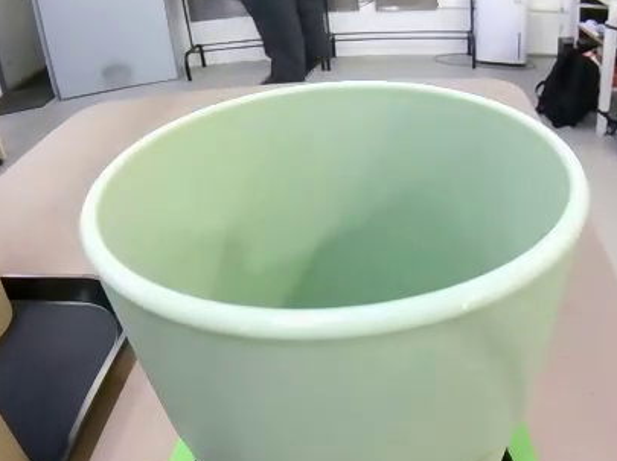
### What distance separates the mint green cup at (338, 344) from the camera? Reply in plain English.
5.9 centimetres.

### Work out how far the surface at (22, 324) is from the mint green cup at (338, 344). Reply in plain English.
Around 34.3 centimetres, point to point.

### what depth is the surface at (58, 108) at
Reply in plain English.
It's roughly 386.0 centimetres from the lens.

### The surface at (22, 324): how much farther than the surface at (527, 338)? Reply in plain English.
Something like 26.6 centimetres.

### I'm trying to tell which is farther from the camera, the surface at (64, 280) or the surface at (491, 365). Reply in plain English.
The surface at (64, 280) is deeper.

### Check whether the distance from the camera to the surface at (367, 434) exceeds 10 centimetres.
no

